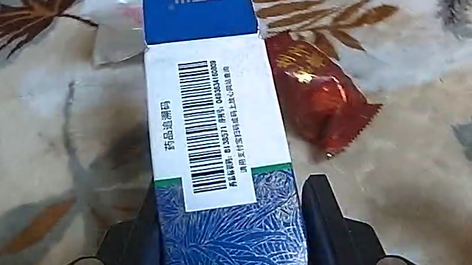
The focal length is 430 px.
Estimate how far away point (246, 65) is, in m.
0.116
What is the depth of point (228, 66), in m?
0.116
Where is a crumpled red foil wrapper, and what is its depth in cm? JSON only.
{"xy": [317, 95], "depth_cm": 20.0}
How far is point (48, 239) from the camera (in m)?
0.161
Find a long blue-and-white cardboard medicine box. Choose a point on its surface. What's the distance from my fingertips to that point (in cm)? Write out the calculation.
Where the fingertips would meet: at (240, 188), depth ≈ 13.1 cm
Long blue-and-white cardboard medicine box: at (220, 140), depth ≈ 10.5 cm
Ahead = object depth − fingertip depth = 10.5 − 13.1 = -2.6 cm
Right of the fingertips ≈ -0.5 cm
Down from the fingertips ≈ -1.9 cm
Straight-line distance = √(ahead² + right² + down²) = √((-2.6)² + (-0.5)² + (-1.9)²) = 3.3 cm
